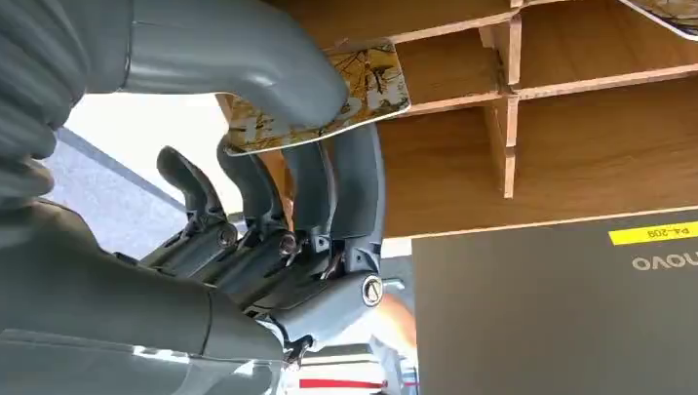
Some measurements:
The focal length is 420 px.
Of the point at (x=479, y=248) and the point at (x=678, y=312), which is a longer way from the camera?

The point at (x=479, y=248)

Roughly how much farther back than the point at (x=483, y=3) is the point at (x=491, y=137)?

6.7cm

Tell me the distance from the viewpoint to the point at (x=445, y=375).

27.2cm

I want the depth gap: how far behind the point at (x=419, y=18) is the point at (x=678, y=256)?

15.4cm

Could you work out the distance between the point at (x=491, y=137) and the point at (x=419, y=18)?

8.2cm

